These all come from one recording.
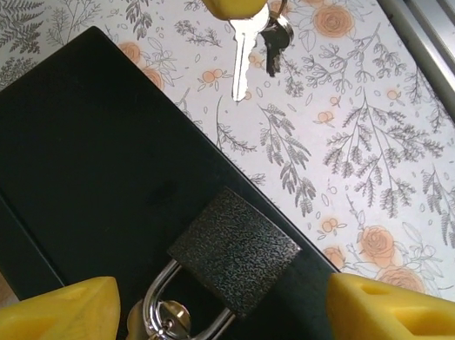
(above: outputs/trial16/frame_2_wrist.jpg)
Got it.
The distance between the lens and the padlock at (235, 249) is 4.1 in.
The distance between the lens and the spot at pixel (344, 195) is 11.6 in.
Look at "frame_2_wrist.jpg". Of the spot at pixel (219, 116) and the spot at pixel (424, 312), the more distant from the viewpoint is the spot at pixel (219, 116).
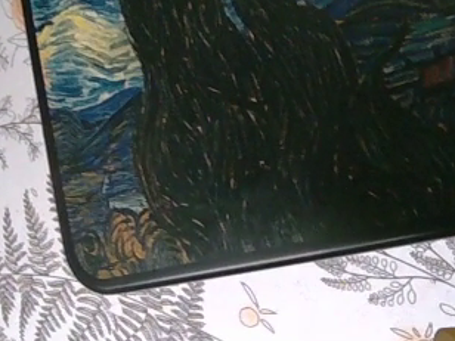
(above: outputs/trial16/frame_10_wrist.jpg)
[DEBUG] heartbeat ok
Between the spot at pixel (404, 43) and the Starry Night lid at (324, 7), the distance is 0.8 in.
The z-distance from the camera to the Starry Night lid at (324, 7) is 4.9 in.
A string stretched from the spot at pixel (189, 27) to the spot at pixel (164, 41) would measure 0.3 in.
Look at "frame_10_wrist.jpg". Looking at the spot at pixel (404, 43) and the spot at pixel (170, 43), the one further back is the spot at pixel (170, 43).
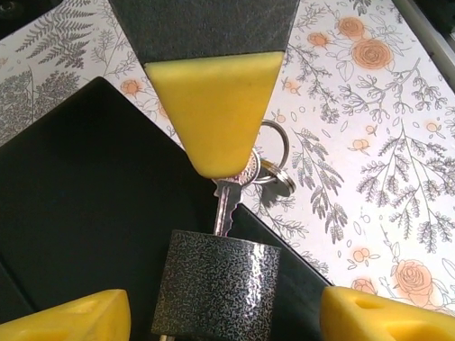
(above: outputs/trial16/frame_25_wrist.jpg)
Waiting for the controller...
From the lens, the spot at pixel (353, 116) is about 13.0 in away.
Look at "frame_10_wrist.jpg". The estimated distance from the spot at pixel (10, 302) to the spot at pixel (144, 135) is 7.6 in.
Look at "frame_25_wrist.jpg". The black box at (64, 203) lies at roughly 4.8 in from the camera.
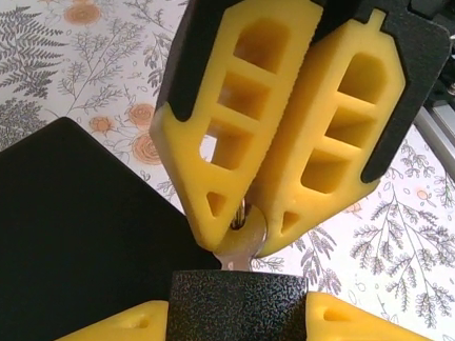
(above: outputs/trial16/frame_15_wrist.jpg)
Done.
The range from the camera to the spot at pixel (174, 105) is 3.5 in.
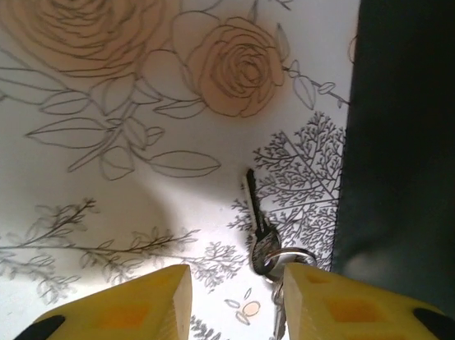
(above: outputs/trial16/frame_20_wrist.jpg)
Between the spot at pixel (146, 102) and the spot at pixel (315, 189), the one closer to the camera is the spot at pixel (146, 102).
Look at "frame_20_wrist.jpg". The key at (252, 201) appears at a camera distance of 4.2 in.
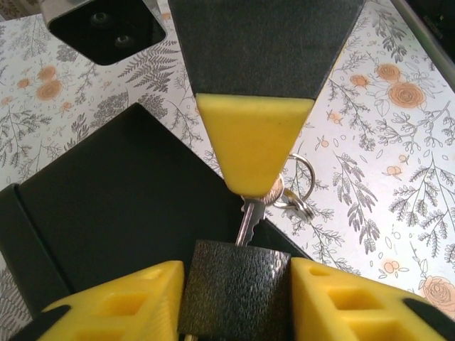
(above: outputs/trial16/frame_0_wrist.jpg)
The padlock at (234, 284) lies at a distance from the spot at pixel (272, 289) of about 0.5 in.
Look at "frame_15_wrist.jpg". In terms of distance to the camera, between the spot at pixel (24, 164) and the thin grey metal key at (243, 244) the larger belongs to the spot at pixel (24, 164).
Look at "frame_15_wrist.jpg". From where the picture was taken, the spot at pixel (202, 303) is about 3.4 in away.
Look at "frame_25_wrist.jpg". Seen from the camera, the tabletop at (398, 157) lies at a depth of 12.2 in.
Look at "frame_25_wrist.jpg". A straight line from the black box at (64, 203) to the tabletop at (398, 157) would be 11.0 in long.
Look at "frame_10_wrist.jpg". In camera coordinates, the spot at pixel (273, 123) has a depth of 5.2 in.
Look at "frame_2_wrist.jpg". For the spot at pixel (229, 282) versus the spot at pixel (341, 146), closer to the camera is the spot at pixel (229, 282).
